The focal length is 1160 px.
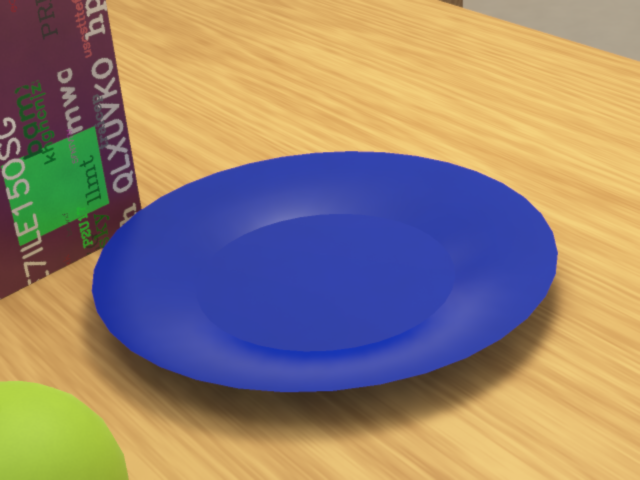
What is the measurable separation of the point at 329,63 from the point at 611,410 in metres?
0.369

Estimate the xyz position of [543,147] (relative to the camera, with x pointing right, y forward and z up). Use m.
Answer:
(0.115, 0.595, 0.048)

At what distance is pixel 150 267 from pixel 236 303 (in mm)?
44

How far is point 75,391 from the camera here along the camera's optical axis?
442mm

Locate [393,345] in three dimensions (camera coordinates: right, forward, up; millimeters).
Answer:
(28, 438, -40)

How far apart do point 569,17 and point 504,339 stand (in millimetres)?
2658

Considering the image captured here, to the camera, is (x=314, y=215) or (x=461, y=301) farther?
(x=314, y=215)

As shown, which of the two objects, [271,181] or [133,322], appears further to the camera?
[271,181]

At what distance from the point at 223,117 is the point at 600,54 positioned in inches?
9.14

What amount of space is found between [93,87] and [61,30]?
0.031m

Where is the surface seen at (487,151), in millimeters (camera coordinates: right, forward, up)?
(86, 596, 46)

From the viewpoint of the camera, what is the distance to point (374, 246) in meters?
0.513

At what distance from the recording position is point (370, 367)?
419 mm

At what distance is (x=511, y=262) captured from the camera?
476 millimetres

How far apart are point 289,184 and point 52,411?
24.5 centimetres

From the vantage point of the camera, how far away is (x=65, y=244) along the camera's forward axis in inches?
20.51

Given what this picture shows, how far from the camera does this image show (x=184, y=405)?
0.430 m

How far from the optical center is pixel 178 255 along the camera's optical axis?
1.671 ft

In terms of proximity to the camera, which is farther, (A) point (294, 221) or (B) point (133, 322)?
(A) point (294, 221)

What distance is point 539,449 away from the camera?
1.291 feet

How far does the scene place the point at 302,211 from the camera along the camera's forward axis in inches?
21.40
